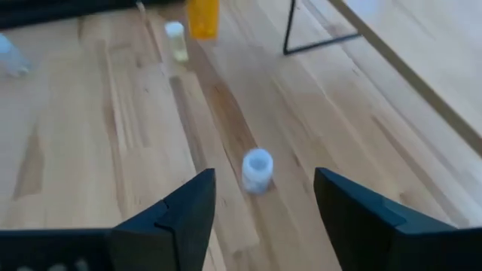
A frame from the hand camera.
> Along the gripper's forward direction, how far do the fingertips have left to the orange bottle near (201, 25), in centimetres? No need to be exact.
It's 26 centimetres.
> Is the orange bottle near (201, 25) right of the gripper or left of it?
Left, as far as I can tell.
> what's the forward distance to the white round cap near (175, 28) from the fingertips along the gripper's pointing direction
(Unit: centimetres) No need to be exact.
30 centimetres or so.
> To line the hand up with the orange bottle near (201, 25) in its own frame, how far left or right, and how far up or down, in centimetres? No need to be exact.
Go 7 centimetres to the left and 8 centimetres up.
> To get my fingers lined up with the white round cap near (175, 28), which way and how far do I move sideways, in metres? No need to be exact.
Approximately 0.12 metres to the left.
